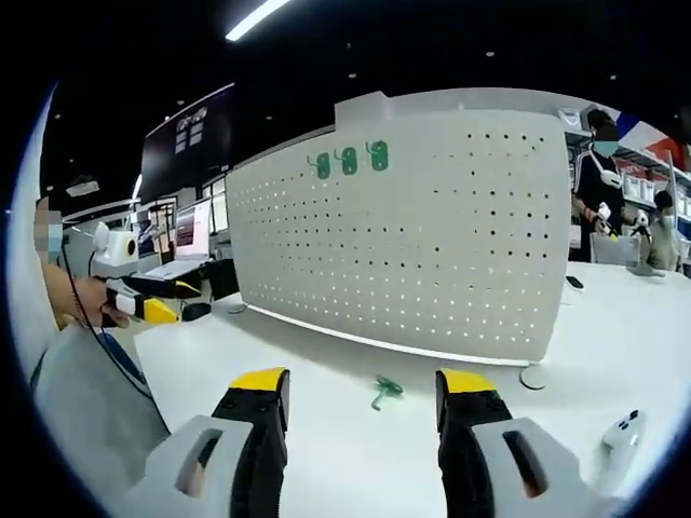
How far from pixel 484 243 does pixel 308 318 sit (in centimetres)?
36.7

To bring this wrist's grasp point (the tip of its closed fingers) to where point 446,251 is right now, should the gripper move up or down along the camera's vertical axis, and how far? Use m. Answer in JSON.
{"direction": "up", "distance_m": 0.074}

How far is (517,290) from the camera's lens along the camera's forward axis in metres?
0.259

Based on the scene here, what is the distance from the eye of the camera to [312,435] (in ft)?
0.687

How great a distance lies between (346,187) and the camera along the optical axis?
348 millimetres

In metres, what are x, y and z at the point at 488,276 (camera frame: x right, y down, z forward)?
(0.177, 0.016, 0.276)

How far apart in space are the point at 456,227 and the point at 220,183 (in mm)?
6405

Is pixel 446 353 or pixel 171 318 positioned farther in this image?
pixel 446 353

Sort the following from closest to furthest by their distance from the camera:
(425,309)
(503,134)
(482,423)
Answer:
(482,423), (503,134), (425,309)

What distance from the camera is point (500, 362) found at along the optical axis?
0.290m

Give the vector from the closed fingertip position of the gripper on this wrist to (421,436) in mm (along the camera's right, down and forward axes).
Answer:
(60, 138, 70)

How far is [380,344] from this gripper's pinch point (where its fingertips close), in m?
0.281

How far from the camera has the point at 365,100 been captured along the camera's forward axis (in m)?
2.535

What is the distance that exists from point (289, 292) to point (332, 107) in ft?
11.269

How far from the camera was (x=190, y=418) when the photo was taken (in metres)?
0.198

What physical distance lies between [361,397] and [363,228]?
0.819 ft

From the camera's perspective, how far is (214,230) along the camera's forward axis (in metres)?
4.580

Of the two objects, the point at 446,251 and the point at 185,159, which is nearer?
the point at 446,251

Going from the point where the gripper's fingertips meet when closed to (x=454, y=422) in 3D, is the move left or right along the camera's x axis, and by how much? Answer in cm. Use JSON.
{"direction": "right", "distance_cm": 2.1}

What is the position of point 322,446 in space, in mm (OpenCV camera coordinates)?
(-41, 202, 193)

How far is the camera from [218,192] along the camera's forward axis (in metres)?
5.087

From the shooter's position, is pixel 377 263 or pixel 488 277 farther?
pixel 377 263

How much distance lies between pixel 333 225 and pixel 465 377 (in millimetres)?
326

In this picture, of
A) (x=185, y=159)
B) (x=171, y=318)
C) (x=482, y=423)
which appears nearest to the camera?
(x=482, y=423)

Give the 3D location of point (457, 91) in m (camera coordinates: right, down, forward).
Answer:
(1.234, -2.186, 2.045)

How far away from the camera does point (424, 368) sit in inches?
12.53

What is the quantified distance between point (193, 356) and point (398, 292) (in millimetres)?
420
